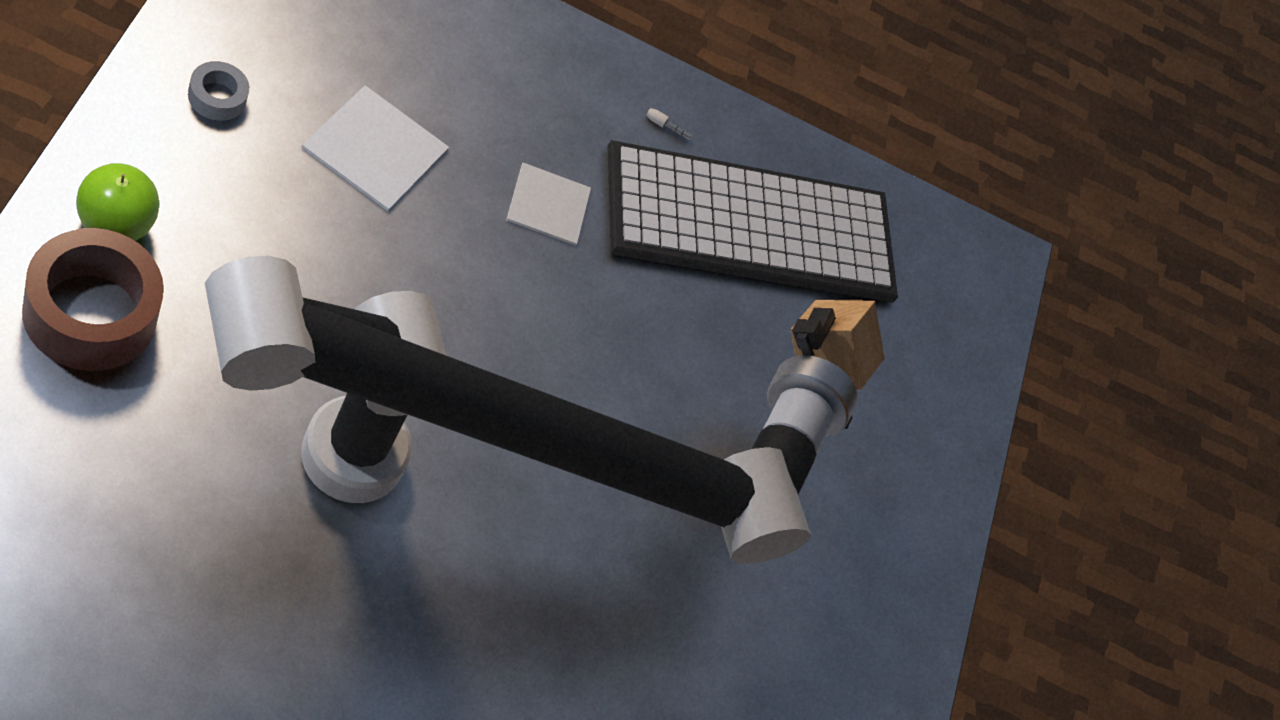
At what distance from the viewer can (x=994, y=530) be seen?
109.56 inches

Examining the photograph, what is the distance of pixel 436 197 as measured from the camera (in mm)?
1730

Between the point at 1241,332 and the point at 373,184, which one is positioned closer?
the point at 373,184

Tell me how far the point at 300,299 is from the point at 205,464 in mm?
259

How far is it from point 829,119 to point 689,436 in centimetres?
150.9

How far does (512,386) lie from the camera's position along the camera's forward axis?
4.558ft

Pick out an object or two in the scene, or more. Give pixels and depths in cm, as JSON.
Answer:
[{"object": "tile", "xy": [375, 147], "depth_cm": 172.9}]

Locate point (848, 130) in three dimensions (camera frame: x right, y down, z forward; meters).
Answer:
(0.351, -0.386, 3.099)

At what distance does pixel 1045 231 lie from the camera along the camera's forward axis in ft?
10.297

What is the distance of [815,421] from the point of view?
1.541 meters

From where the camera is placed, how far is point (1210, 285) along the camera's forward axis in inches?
126.38

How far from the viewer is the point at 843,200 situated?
188.0 centimetres

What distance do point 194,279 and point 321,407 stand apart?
17.2 centimetres

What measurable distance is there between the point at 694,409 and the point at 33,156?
1261 mm

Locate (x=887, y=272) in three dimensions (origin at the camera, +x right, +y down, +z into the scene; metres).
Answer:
(0.249, -0.088, 1.852)

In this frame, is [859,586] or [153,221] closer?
[153,221]

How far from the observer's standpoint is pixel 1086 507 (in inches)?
112.84

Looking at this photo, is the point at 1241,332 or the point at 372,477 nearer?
the point at 372,477
